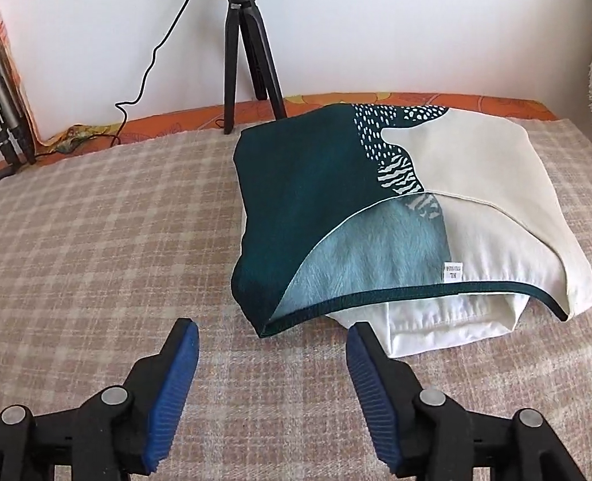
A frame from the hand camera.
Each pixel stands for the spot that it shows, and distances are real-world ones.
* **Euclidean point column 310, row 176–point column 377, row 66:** 0.311 metres
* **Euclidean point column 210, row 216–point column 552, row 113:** 0.578 metres
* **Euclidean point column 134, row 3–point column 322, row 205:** 0.389 metres
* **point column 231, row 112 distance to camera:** 0.406 metres
